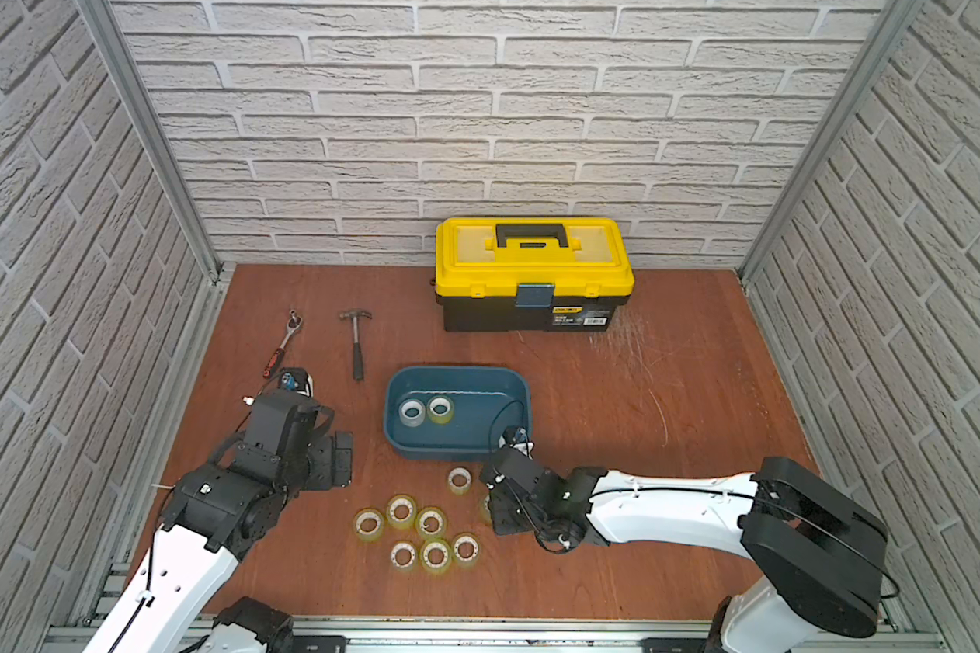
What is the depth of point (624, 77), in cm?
94.1
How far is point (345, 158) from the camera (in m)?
1.064
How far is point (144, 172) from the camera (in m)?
1.005
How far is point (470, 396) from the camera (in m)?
1.030
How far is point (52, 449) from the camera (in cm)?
77.5
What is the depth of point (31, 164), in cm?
72.6
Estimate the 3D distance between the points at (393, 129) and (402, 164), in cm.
7.2
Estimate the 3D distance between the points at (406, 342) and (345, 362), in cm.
12.4
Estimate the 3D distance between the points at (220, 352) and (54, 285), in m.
0.345
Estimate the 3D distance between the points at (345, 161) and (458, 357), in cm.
43.1
